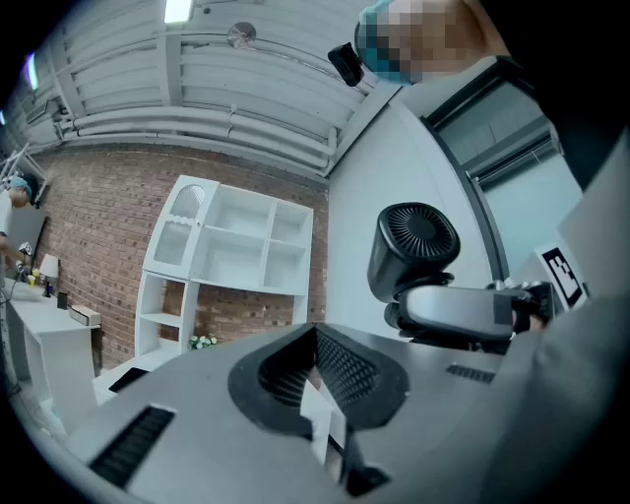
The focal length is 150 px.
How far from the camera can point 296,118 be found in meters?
1.24

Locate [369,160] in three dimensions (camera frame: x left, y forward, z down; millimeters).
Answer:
(-469, 1108, -765)

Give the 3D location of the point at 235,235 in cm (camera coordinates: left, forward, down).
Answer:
(50.1, 87.7, -9.4)

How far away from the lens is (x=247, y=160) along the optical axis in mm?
1361

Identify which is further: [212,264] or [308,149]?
[308,149]

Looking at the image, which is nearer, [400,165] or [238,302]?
[400,165]

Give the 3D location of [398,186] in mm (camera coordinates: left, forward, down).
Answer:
(-527, 820, -404)

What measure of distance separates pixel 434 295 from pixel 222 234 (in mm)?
1047

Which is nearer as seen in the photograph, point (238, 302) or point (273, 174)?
point (238, 302)

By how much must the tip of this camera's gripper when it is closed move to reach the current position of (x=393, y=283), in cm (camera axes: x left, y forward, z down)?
(-6.1, 0.9, -2.4)

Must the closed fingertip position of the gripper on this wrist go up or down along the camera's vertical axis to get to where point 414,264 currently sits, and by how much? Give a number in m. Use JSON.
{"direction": "up", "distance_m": 0.044}

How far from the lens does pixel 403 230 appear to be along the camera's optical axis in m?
0.11

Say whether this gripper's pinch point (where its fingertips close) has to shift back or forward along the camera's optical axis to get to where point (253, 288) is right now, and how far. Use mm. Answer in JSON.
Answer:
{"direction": "forward", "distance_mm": 692}

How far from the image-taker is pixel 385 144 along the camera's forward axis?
0.95 m

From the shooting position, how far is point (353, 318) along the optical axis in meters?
0.98

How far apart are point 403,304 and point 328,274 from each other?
131.4cm

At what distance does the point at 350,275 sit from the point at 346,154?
132.2 centimetres

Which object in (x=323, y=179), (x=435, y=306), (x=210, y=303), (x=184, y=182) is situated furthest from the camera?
(x=323, y=179)

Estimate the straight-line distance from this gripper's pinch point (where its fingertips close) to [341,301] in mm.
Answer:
1112

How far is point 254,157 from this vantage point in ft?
4.50

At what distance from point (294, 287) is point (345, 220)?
0.73 meters

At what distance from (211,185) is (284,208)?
545 millimetres

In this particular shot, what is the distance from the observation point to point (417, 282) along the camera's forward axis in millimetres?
98

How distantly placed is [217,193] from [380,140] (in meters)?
1.32

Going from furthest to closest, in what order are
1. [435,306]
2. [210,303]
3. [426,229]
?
[210,303], [426,229], [435,306]

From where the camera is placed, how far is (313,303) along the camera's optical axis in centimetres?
125.7

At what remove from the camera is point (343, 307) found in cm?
110.2
